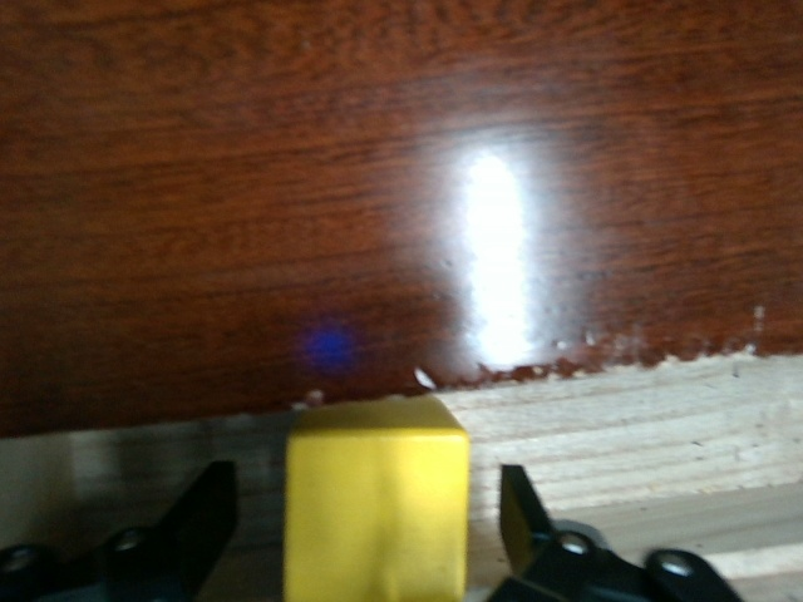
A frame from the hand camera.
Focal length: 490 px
**distance gripper fingertips→the block located at x=378, y=503?**
0.034 metres.

